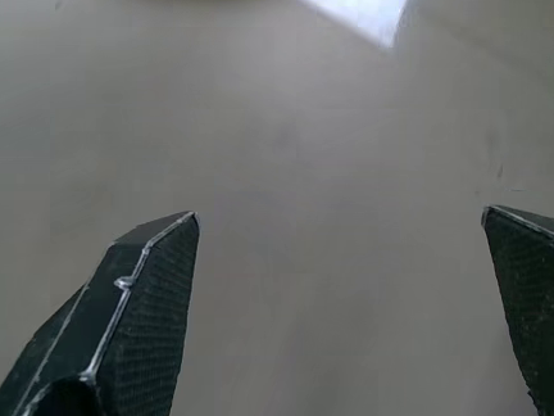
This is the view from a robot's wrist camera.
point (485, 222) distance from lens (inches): 4.0
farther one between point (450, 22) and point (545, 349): point (450, 22)
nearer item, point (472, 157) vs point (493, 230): point (493, 230)
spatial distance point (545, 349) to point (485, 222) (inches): 1.2
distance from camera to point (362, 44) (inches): 8.7
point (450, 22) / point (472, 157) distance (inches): 3.1
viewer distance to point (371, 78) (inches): 8.4
